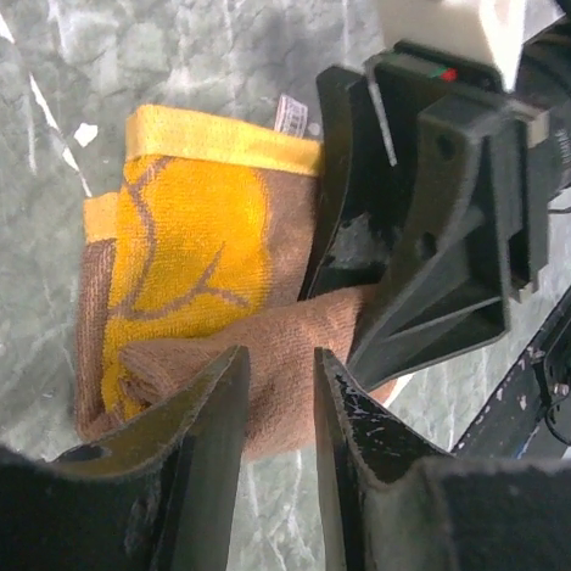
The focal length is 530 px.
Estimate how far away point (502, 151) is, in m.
0.154
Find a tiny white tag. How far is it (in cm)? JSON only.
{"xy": [292, 110], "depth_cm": 24.4}
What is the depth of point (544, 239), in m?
0.192
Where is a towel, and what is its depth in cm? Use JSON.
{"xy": [200, 231], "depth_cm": 19.1}
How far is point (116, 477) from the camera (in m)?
0.049
